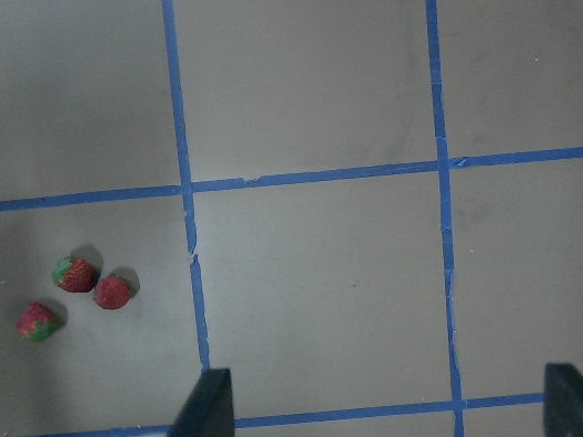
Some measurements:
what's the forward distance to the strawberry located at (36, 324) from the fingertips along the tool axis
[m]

0.298 m

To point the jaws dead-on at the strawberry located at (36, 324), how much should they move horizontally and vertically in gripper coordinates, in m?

left 0.300 m / down 0.095 m

